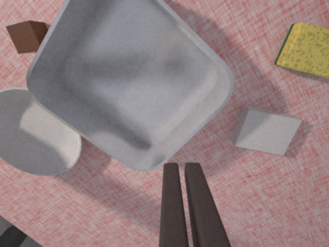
How far away does the bowl near [35, 136] sit from the point where this was shot? Give it in cm. Digits only.
35.0
How far would I have to move to get from the bin near [128, 78] to the box near [265, 130] in a straight line? Give it in cm. Digits only.
23.4
How much distance separates the camera from the surface at [75, 132]? Give it in cm. Digits only.
33.0
